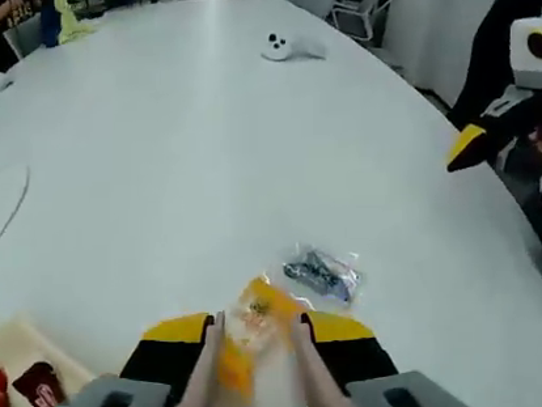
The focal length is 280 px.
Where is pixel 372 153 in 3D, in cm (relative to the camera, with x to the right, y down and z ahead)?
(11.5, -5.4, 29.3)

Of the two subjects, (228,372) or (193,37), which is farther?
(193,37)

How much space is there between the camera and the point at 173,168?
25.8cm

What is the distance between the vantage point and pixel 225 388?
0.14 meters

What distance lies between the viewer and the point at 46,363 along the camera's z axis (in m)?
0.10

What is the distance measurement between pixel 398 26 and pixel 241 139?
9.013 ft

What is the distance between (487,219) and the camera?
0.24 m

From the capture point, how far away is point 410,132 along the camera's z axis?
332mm

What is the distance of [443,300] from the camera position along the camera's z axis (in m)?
0.18

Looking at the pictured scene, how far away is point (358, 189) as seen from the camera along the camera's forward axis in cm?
25.3

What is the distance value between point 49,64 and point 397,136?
0.88m

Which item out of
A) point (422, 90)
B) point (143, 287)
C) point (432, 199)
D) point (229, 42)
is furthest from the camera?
point (422, 90)

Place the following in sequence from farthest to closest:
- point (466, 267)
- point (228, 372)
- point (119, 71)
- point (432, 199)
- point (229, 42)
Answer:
1. point (229, 42)
2. point (119, 71)
3. point (432, 199)
4. point (466, 267)
5. point (228, 372)

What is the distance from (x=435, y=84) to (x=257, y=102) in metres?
2.39

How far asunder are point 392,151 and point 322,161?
95 mm

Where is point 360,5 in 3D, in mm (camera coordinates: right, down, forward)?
(864, -1783, 1961)

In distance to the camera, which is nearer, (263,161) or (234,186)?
(234,186)

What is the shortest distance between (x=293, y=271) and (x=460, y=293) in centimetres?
14.5

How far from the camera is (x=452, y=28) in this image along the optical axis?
1516mm

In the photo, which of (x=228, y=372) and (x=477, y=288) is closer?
(x=228, y=372)

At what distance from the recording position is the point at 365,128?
32.7 cm

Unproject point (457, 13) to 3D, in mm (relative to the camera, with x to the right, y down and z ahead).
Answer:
(1495, -1419, 1388)

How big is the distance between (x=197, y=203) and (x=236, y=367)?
14.2 centimetres
